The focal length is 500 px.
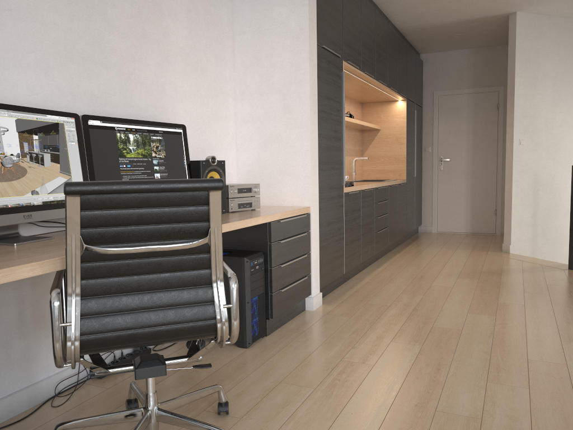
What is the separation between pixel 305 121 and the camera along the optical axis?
346cm

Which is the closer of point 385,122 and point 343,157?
point 343,157

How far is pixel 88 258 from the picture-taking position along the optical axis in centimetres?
152

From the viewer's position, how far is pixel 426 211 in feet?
25.1

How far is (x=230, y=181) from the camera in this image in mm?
3654

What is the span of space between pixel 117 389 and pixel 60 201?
92 cm

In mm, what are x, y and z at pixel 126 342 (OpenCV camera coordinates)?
(-520, 414, 1608)

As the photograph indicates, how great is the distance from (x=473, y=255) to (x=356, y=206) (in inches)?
76.2

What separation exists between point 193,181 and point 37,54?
120 cm

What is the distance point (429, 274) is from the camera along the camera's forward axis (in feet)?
15.4

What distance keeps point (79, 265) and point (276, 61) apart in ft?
7.95

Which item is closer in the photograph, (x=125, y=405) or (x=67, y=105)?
(x=125, y=405)

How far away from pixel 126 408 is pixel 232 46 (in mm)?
2578

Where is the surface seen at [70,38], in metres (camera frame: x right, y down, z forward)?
(-1.01, -0.82, 2.32)

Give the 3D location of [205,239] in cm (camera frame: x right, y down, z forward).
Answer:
(-26, 8, 159)

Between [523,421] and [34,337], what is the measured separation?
209cm

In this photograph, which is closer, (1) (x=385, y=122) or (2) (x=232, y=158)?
(2) (x=232, y=158)

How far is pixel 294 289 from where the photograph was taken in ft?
10.8

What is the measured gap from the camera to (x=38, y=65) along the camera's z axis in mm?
2173

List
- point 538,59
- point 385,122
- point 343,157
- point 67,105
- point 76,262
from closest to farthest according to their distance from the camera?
point 76,262, point 67,105, point 343,157, point 538,59, point 385,122

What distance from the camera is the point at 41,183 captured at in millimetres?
2024

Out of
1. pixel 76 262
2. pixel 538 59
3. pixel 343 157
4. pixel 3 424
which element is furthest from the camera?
pixel 538 59

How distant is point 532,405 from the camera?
2.11 metres
